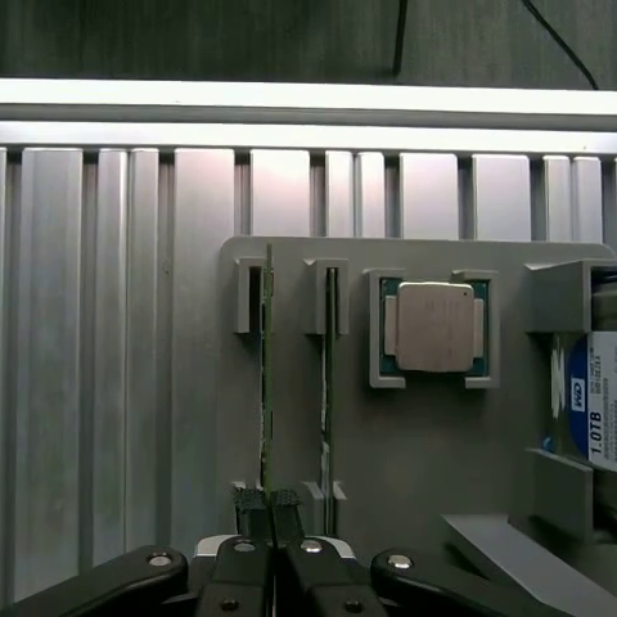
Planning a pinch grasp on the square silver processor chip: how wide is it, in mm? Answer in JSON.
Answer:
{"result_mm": 39}
